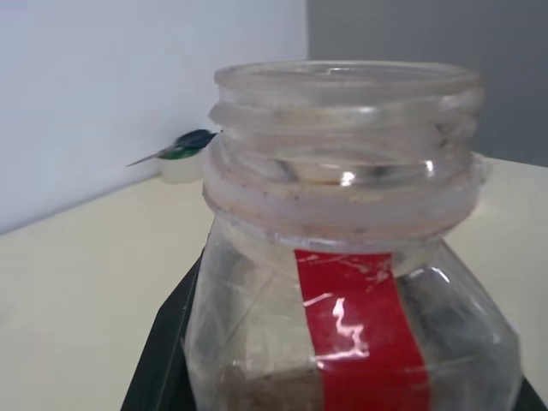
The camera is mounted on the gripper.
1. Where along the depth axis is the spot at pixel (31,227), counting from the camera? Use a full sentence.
Relative to the camera, the spot at pixel (31,227) sits at a depth of 47.8 cm.
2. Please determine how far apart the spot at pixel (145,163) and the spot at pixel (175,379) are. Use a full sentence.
The spot at pixel (175,379) lies at a distance from the spot at pixel (145,163) of about 59.1 cm.
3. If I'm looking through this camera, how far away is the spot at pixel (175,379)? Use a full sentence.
The camera depth at the spot at pixel (175,379) is 5.6 cm.
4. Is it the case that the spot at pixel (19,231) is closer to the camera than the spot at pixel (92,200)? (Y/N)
Y
